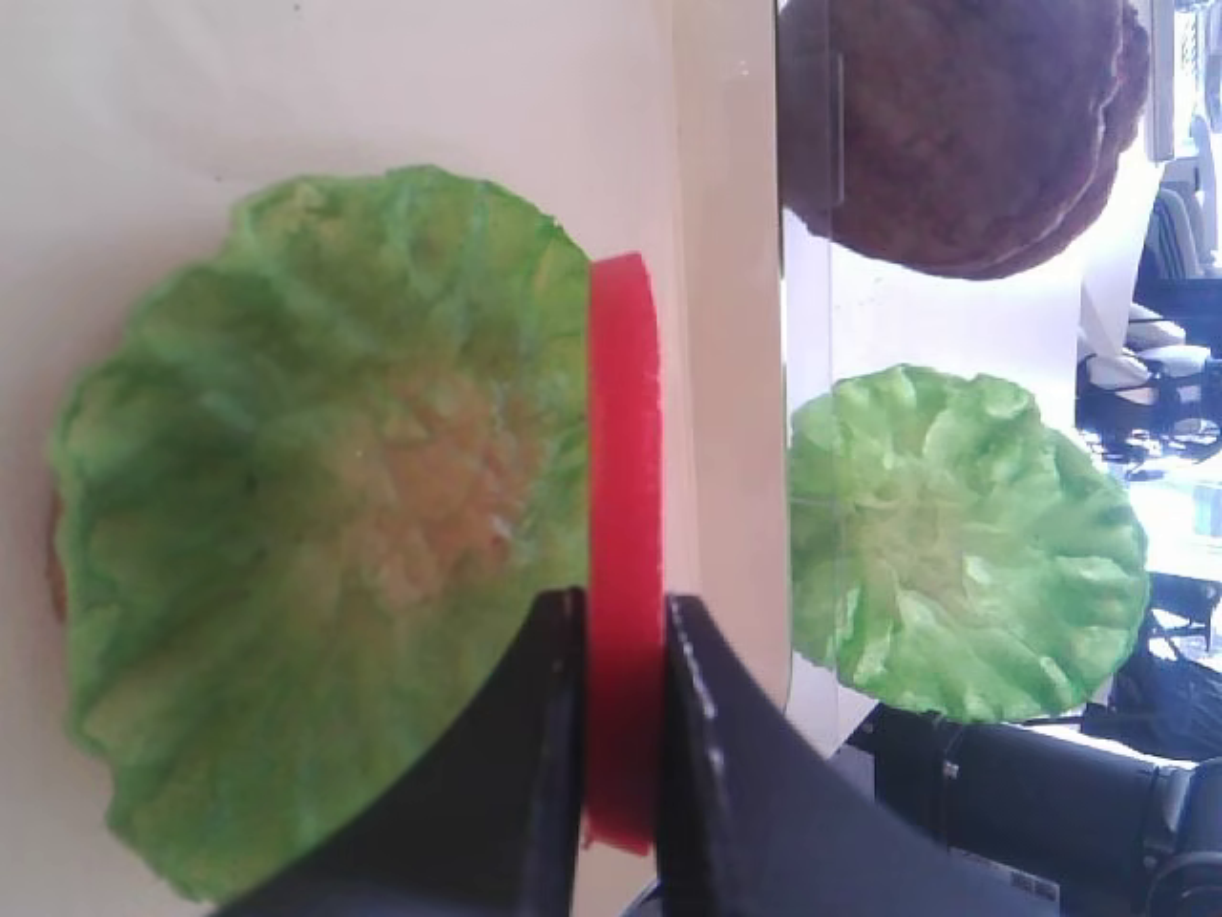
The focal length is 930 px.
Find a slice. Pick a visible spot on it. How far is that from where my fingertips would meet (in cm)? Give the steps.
Where the fingertips would meet: pixel (621, 634), depth ≈ 12.1 cm
Slice: pixel (625, 554), depth ≈ 9.9 cm
Forward = object depth − fingertip depth = 9.9 − 12.1 = -2.2 cm
Right of the fingertips ≈ 0.0 cm
Down from the fingertips ≈ -1.3 cm
Distance = √(forward² + right² + down²) = √((-2.2)² + 0.0² + (-1.3)²) = 2.6 cm
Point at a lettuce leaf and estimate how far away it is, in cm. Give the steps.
Position in the image: (314, 516)
Edge pixels: (73, 735), (570, 238)
Size in pixels = √((570 − 73)² + (735 − 238)²) = 703 px
Real size ≈ 11.3 cm
Distance = focal length × real size ÷ size in pixels = 930 × 11.3 ÷ 703 = 14.9 cm
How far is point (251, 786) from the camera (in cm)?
13.8
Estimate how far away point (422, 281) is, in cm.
15.5
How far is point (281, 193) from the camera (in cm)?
13.4
